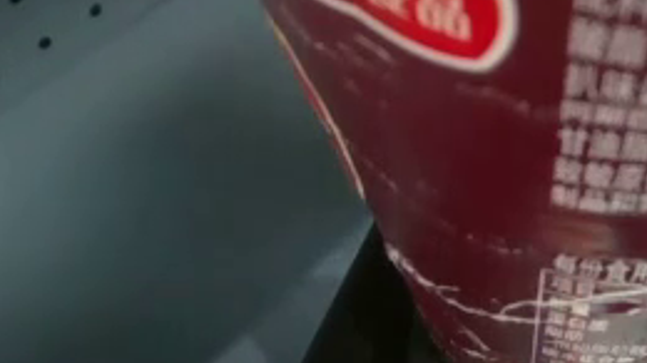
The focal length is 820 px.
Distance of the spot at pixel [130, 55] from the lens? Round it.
15 in
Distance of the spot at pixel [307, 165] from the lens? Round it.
13 in
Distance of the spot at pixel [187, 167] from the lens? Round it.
13 in
